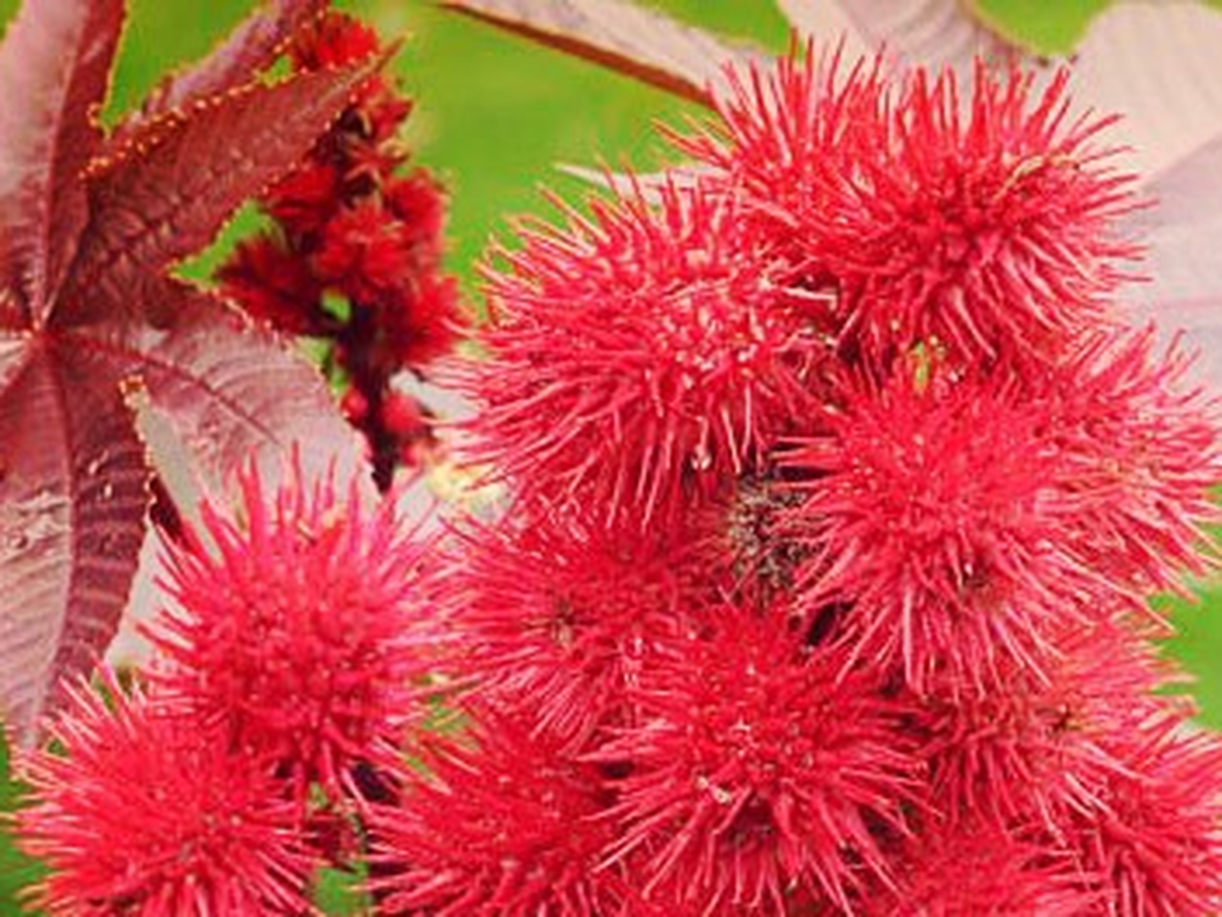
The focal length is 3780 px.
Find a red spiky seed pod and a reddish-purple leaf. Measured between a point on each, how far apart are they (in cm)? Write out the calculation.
Red spiky seed pod: at (640, 352), depth ≈ 31.1 cm
Reddish-purple leaf: at (57, 536), depth ≈ 34.1 cm
Difference in the image plane ≈ 5.8 cm
Depth difference = 34.1 − 31.1 = 3.0 cm
Distance = √(difference in the image plane² + depth difference²) = √(5.8² + 3.0²) = 6.5 cm
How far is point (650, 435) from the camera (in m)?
0.312
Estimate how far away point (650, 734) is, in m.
0.312
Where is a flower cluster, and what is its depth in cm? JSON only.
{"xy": [696, 727], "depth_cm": 31.1}
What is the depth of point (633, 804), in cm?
31.4
